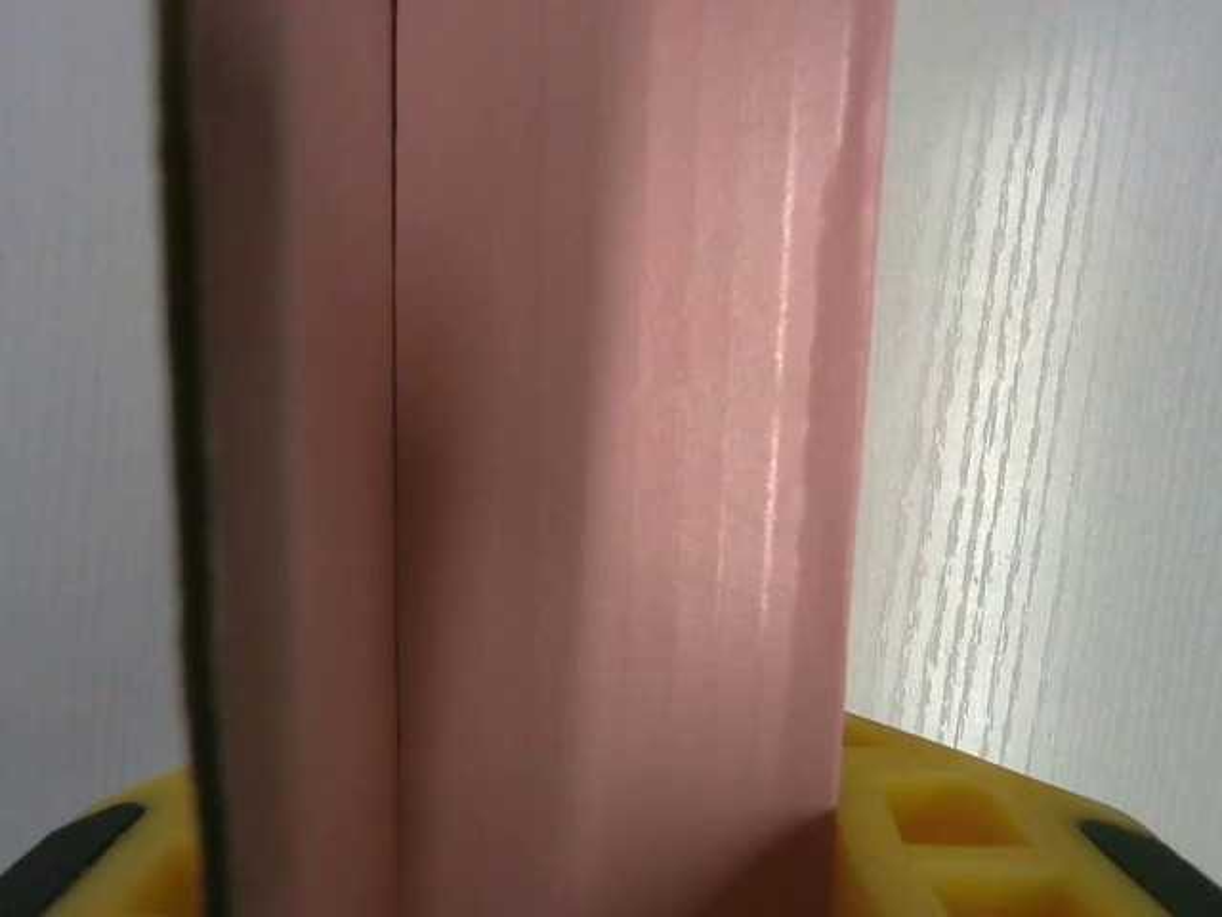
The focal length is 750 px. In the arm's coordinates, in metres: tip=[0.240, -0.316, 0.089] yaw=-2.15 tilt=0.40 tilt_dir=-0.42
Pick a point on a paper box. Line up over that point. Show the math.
Paper box: pixel (611, 423)
Going straight down, the gripper lands at: (620, 736)
Error right in the image ≈ 0.003 m
Error up in the image ≈ 0.040 m
Image right, in the arm's axes = (cos(yaw), sin(yaw)) = (cos(-2.15), sin(-2.15)) = (-0.547, -0.837)
Image up, in the arm's axes = (-sin(yaw), cos(yaw)) = (0.837, -0.547)
Move = error right × image right + error up × image up = 0.003 × (-0.547, -0.837) + 0.040 × (0.837, -0.547) = (0.032, -0.024) m
New position = tip + move = (0.240, -0.316) + (0.032, -0.024) = (0.272, -0.340) m
Distance to move = √(0.032² + (-0.024)²) = 0.040 m
Lined up already (within 0.02 m)? 0.040 ≥ 0.02, so no
